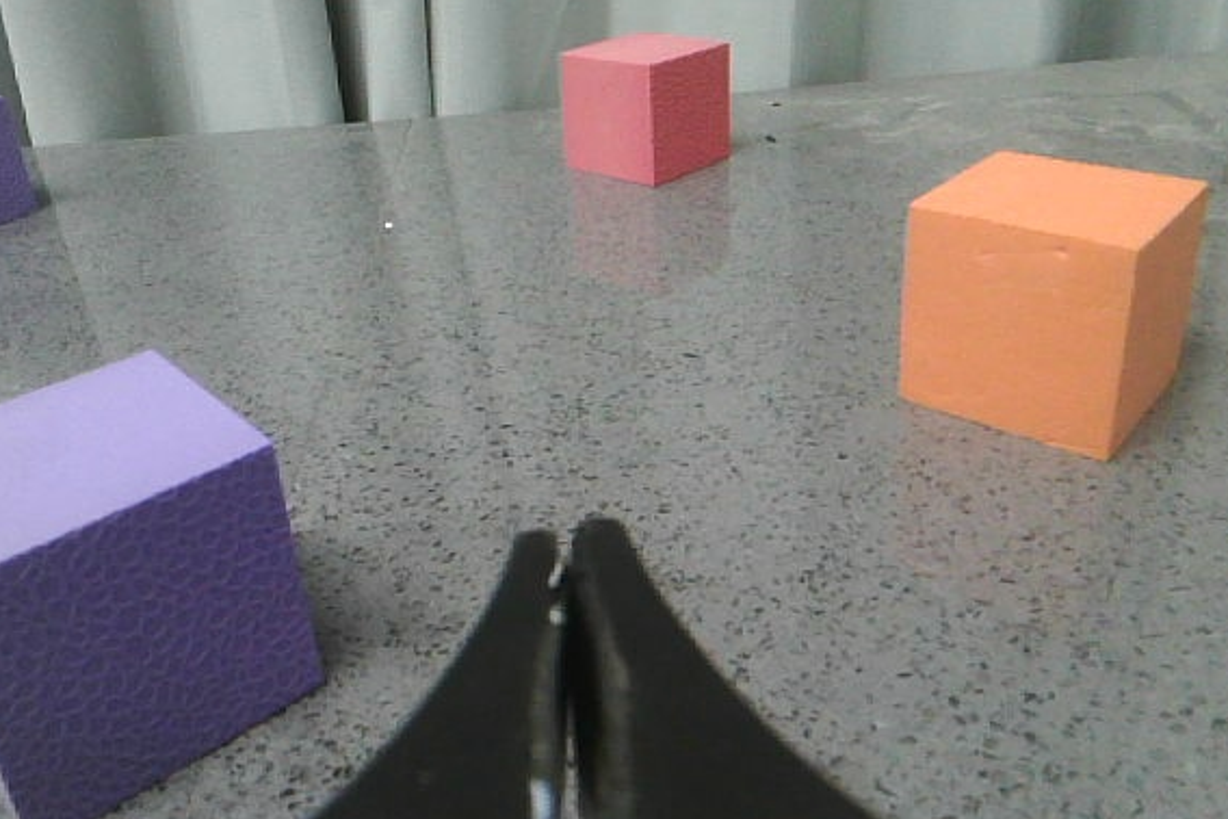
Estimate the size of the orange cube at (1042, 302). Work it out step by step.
Physical size ≈ 8.0 cm
Opposite edges: (905, 281), (1186, 325)
Apparent size = √((1186 - 905)² + (325 - 281)²) = 284 px
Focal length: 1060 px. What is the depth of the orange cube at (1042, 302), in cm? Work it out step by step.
Distance from the camera = focal length × physical size / apparent size = 1060 × 8.0 / 284 = 29.9 cm
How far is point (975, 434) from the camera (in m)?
0.302
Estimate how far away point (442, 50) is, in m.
0.671
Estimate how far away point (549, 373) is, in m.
0.353
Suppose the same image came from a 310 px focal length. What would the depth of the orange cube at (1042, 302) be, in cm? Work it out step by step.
Distance from the camera = focal length × physical size / apparent size = 310 × 8.0 / 284 = 8.7 cm
